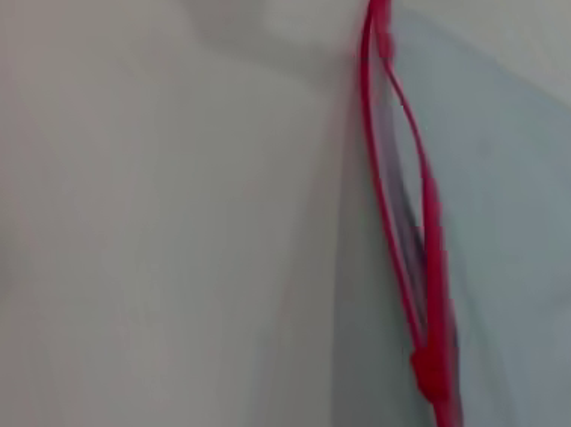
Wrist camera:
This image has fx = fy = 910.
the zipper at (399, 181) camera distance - 32.7cm.
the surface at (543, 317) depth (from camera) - 31.6cm.
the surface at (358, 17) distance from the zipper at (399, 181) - 8.7cm.
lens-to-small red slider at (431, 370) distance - 27.8cm.
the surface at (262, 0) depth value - 35.5cm.
